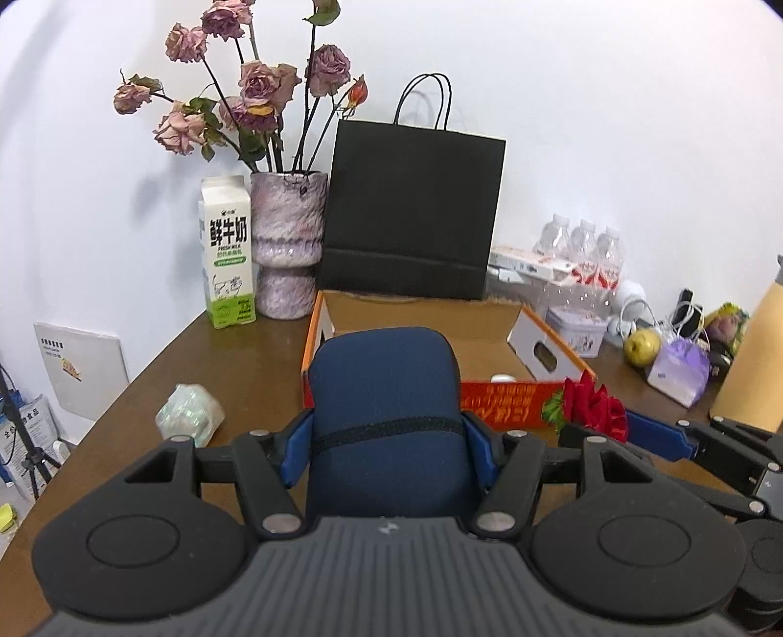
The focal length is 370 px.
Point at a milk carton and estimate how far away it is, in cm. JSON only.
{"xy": [224, 204], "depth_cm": 47.1}
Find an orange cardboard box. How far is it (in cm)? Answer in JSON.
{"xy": [493, 337], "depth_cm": 59.3}
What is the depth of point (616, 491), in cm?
6.1
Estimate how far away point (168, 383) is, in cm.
39.4
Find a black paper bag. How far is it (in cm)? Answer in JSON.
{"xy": [411, 204], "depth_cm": 52.0}
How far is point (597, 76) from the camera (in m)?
0.498
